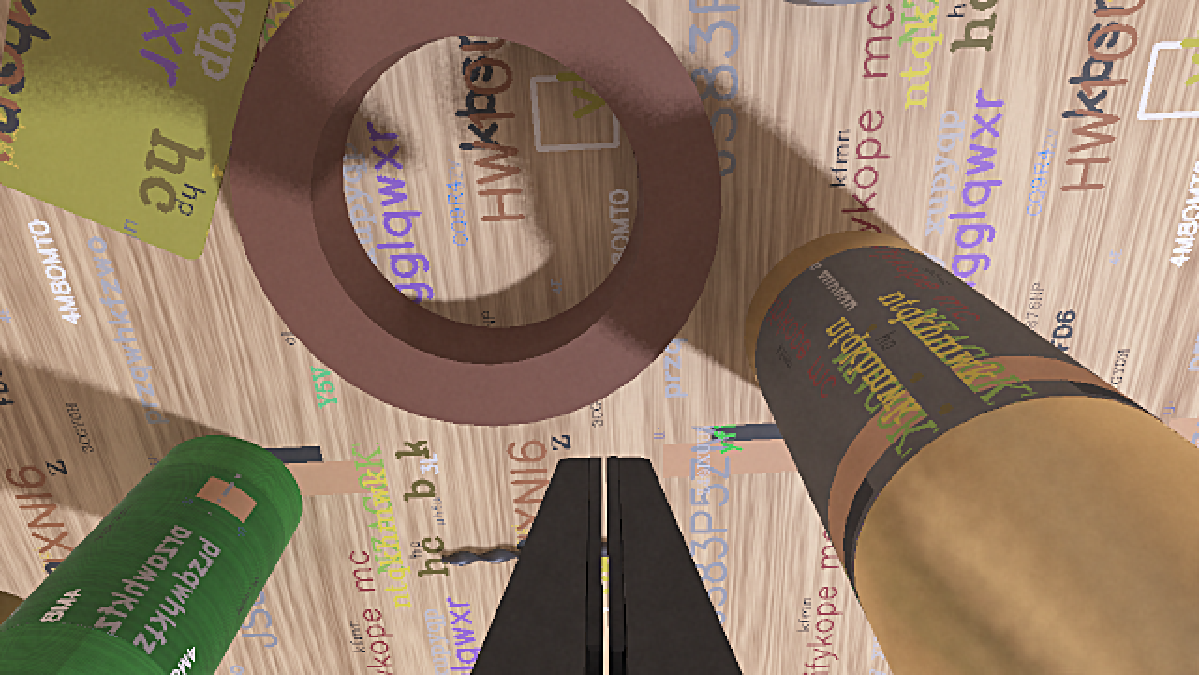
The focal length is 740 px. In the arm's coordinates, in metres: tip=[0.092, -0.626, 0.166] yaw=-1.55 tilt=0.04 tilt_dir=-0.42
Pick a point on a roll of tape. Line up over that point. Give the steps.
Roll of tape: pixel (394, 329)
Where the gripper would land: (597, 284)
Gap right in the picture ≈ -0.051 m
Gap up in the picture ≈ -0.004 m
Picture right, in the arm's axes = (cos(yaw), sin(yaw)) = (cos(-1.55), sin(-1.55)) = (0.021, -1.000)
Picture up, in the arm's axes = (-sin(yaw), cos(yaw)) = (1.000, 0.021)
Move = gap right * picture right + gap up * picture up = -0.051 * (0.021, -1.000) + (-0.004) * (1.000, 0.021) = (-0.005, 0.051) m
Goal = tip + move = (0.092, -0.626) + (-0.005, 0.051) = (0.087, -0.575) m
Distance to move = sqrt((-0.005)^2 + 0.051^2) = 0.051 m
Already lined up (within 0.02 m)? 0.051 >= 0.02, so no
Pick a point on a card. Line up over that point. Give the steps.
Card: pixel (126, 109)
Where the gripper would land: (597, 284)
Gap right in the picture ≈ -0.115 m
Gap up in the picture ≈ 0.046 m
Picture right, in the arm's axes = (cos(yaw), sin(yaw)) = (cos(-1.55), sin(-1.55)) = (0.021, -1.000)
Picture up, in the arm's axes = (-sin(yaw), cos(yaw)) = (1.000, 0.021)
Move = gap right * picture right + gap up * picture up = -0.115 * (0.021, -1.000) + 0.046 * (1.000, 0.021) = (0.044, 0.116) m
Goal = tip + move = (0.092, -0.626) + (0.044, 0.116) = (0.136, -0.510) m
Distance to move = sqrt(0.044^2 + 0.116^2) = 0.124 m
Already lined up (within 0.02 m)? 0.124 >= 0.02, so no
